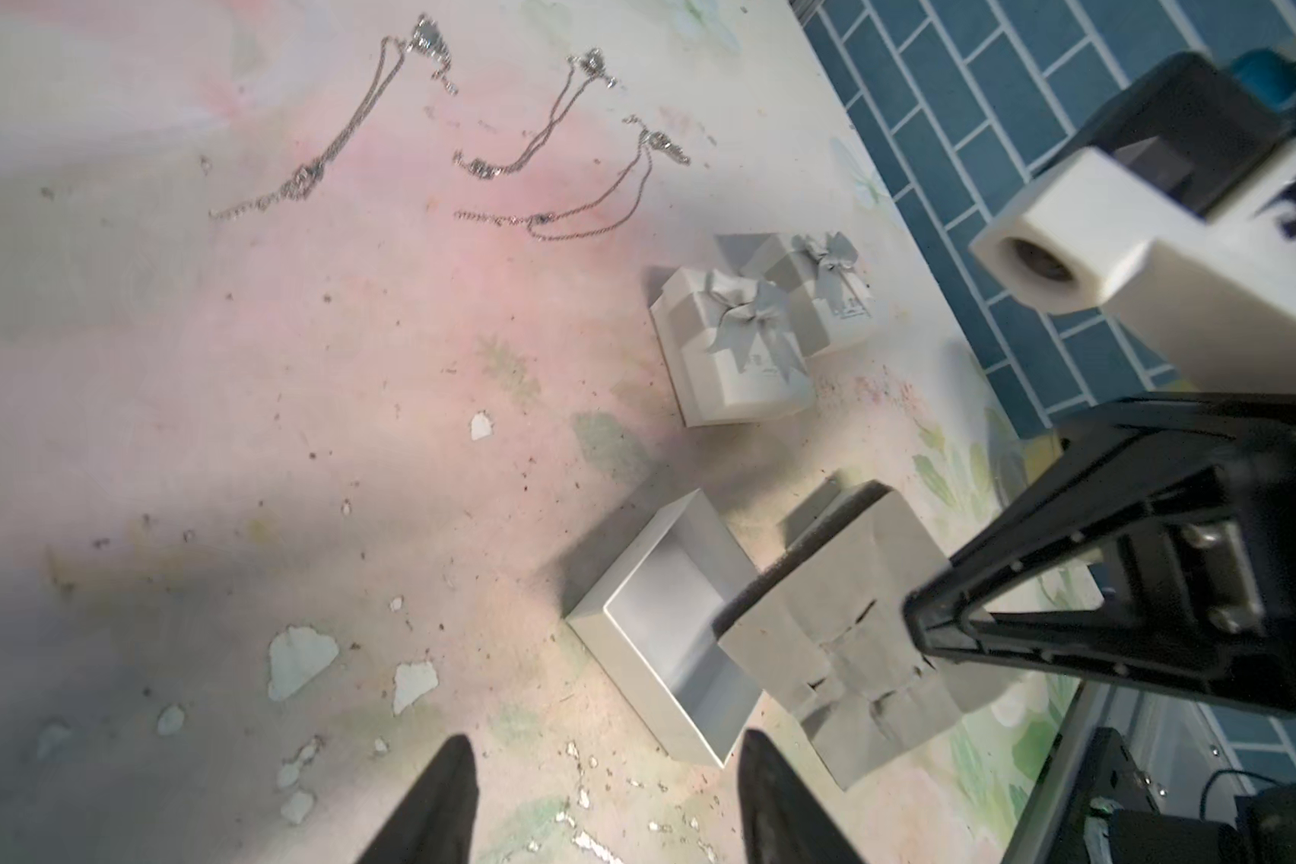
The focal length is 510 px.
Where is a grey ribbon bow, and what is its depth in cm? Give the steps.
Location: (831, 252)
Endpoints: (827, 235), (845, 312)
Size in the image = sqrt((845 - 827)^2 + (312 - 235)^2) = 79 px
Actual size: about 5.2 cm
Depth = focal length * actual size / size in the image = 510 * 5.2 / 79 = 33.6 cm
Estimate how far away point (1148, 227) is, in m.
0.111
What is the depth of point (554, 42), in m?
0.324
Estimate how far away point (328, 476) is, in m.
0.173
